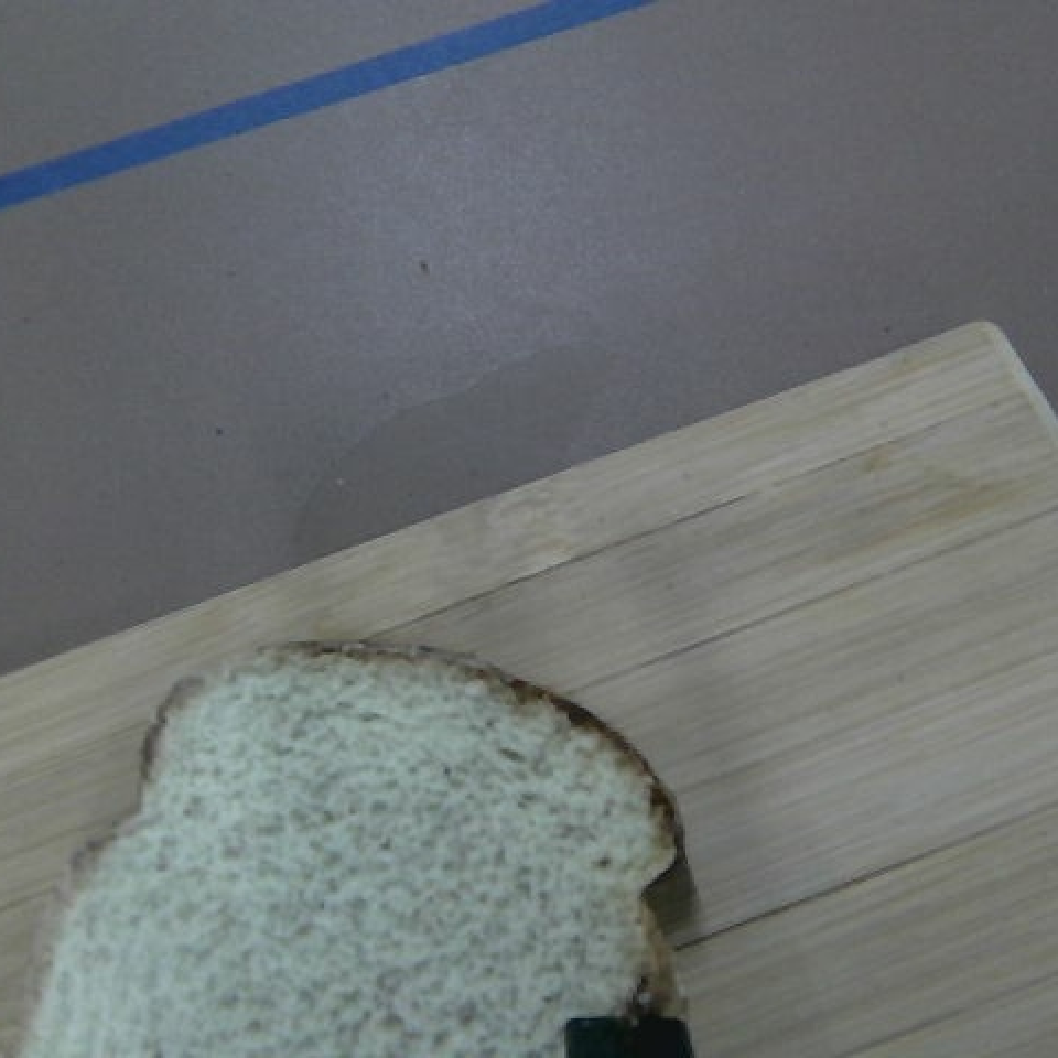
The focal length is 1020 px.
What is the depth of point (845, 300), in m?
0.223
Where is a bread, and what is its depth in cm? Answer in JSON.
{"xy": [391, 849], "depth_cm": 15.9}
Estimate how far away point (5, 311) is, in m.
0.246
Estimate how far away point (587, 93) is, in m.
0.249
